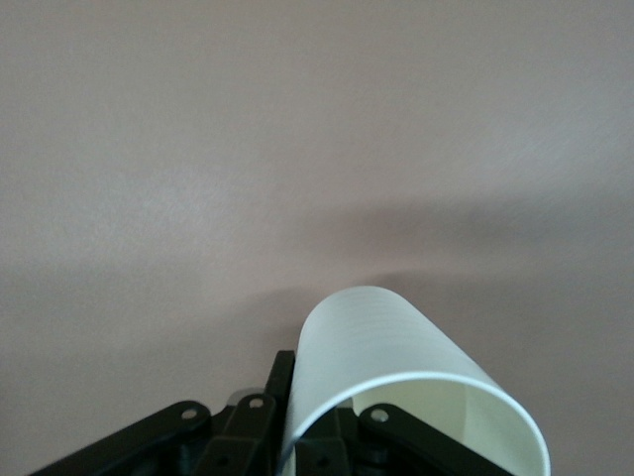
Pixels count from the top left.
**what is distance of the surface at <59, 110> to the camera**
22.5 centimeters

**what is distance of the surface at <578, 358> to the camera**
23.3 centimeters

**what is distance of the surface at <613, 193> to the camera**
22.7 centimeters

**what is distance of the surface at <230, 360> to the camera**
23.4 centimeters

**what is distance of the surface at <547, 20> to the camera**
22.1 centimeters

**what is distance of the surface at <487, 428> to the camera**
15.1 centimeters

